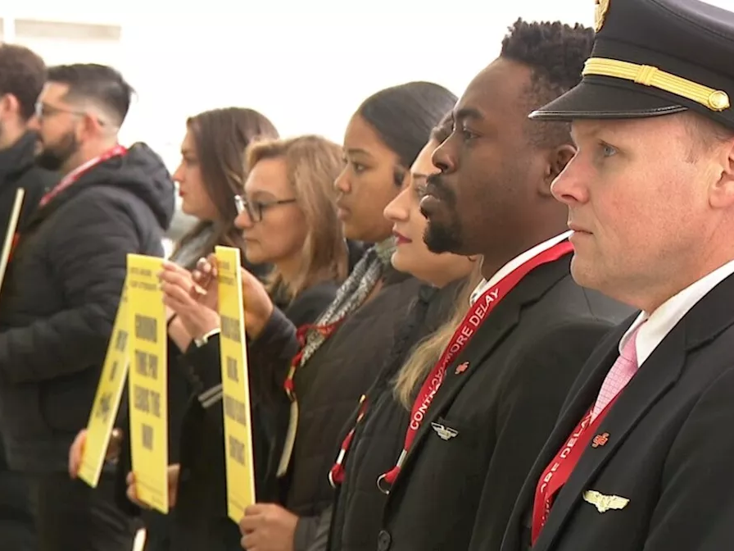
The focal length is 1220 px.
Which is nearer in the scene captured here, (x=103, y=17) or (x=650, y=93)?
(x=650, y=93)

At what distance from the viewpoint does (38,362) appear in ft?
10.5

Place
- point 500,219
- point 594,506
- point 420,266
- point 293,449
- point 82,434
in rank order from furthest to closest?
point 82,434
point 293,449
point 420,266
point 500,219
point 594,506

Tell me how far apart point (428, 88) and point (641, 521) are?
131cm

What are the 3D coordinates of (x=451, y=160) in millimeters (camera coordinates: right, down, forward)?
(114, -155, 1645)

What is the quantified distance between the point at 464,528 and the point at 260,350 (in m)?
0.94

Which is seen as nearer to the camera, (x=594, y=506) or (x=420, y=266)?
(x=594, y=506)

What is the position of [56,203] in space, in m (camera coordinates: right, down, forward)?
(-0.85, -0.20, 3.34)

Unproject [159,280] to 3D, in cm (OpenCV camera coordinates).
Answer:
(-43, 1, 252)

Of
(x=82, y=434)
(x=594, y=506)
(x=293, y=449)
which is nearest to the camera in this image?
(x=594, y=506)

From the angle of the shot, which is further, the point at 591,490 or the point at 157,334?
the point at 157,334

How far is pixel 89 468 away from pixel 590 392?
1.87 meters

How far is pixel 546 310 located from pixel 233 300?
79 centimetres

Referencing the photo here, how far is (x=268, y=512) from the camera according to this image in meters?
2.17

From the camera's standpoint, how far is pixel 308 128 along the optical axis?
6834mm

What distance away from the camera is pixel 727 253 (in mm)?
1168

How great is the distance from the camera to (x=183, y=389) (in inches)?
114

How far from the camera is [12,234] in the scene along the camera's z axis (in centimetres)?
341

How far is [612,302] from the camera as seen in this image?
5.18 feet

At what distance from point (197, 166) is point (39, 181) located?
79 centimetres

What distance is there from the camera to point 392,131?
2.20 m

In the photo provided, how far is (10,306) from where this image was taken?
340 centimetres

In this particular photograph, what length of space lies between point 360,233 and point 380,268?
75 millimetres
